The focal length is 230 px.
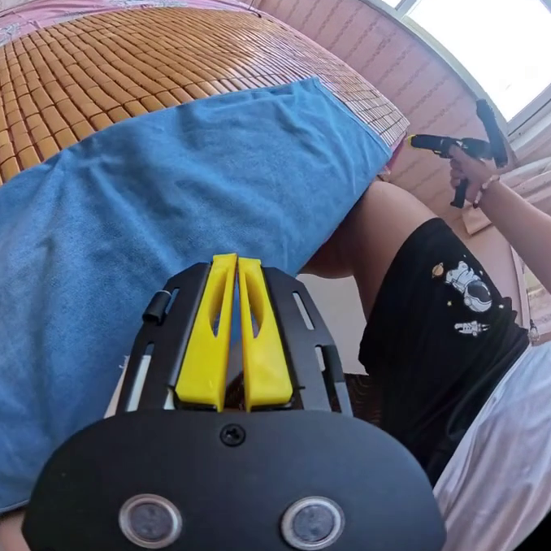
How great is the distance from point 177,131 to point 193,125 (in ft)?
0.091

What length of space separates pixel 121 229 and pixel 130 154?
0.106m

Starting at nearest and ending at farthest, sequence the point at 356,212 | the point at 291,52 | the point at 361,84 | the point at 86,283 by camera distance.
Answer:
the point at 86,283 → the point at 356,212 → the point at 291,52 → the point at 361,84

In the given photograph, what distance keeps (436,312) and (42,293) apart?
445 mm

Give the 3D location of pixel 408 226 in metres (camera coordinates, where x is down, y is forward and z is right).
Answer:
(-0.075, 0.340, 0.220)

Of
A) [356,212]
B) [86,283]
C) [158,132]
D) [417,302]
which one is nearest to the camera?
[86,283]

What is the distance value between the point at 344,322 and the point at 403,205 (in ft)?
2.839

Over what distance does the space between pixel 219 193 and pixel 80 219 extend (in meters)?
0.153

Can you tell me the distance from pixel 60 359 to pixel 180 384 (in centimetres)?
16.5

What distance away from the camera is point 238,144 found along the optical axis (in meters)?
0.283

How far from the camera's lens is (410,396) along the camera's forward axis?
256 millimetres

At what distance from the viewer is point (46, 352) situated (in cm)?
12.2

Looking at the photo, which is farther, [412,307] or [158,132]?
[412,307]

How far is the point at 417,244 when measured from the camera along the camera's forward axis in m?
0.319

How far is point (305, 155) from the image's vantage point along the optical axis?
1.111 ft

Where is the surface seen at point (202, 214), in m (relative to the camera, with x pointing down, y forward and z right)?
(-0.065, 0.228, -0.076)

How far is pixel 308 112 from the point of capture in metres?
0.397

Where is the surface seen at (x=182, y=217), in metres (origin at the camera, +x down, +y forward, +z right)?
(-0.059, 0.216, -0.095)

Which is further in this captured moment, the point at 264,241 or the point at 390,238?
the point at 390,238

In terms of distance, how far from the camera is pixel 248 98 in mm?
335

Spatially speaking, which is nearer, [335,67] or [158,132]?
[158,132]

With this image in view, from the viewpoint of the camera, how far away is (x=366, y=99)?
26.77 inches

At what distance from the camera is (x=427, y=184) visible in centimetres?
151.9
